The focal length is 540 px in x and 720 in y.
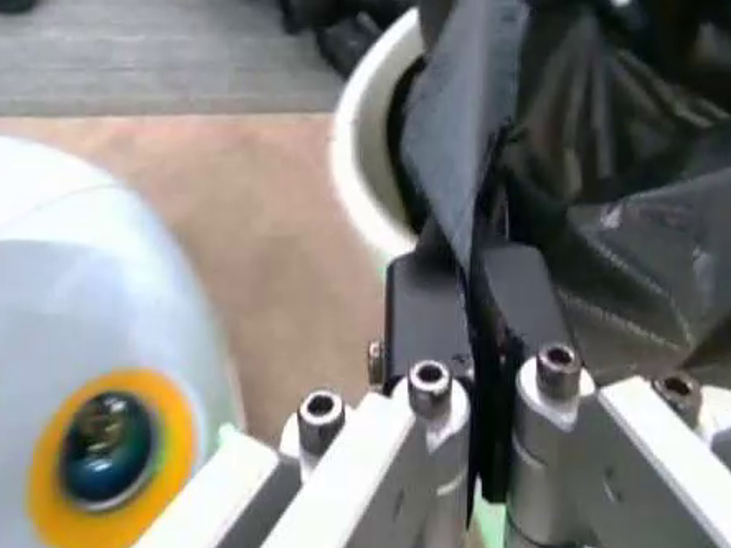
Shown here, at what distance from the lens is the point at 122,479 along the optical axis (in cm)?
28.1

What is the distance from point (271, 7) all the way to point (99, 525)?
89.5 centimetres

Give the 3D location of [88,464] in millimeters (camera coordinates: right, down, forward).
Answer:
(-139, 71, 280)

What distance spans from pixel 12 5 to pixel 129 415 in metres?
0.965

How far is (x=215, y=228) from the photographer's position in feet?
2.360

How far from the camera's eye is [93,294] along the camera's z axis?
336 millimetres

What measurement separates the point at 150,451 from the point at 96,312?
0.081 metres

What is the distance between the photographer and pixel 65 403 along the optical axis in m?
0.296

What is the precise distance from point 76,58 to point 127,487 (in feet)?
2.677

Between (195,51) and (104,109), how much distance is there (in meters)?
0.174

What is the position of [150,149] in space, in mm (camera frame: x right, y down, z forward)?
(-312, -138, 790)

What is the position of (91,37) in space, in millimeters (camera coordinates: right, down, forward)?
(-483, -315, 949)

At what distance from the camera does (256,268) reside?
27.04 inches

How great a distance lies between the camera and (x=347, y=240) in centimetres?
71.6

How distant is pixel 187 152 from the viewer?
2.602 ft

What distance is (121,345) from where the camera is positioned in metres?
0.322

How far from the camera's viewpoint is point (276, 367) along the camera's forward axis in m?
0.612
